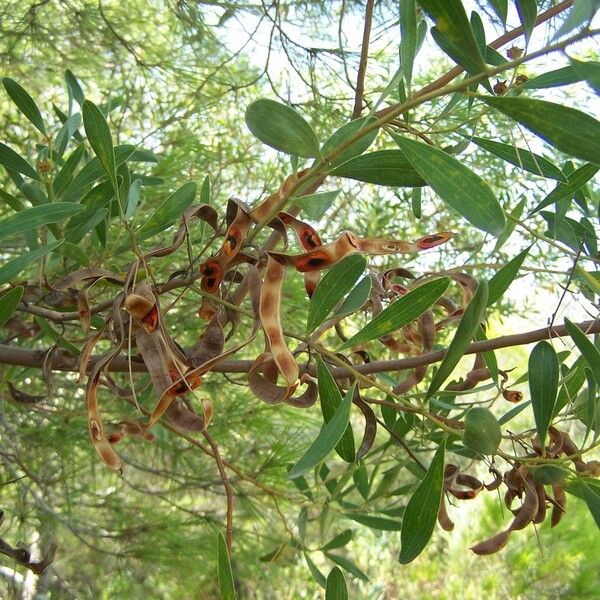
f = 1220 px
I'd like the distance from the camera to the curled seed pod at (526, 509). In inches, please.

Looking through the camera, the curled seed pod at (526, 509) is about 29.3 inches away.

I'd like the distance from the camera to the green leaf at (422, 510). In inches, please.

Looking through the camera, the green leaf at (422, 510) is about 26.1 inches away.

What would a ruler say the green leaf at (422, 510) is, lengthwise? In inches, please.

The overall length of the green leaf at (422, 510) works out to 2.8 inches.

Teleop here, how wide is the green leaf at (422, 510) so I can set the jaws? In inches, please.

From the image, the width of the green leaf at (422, 510) is estimated at 0.7 inches.

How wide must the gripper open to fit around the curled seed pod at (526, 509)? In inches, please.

Edge to edge, the curled seed pod at (526, 509) spans 0.4 inches.

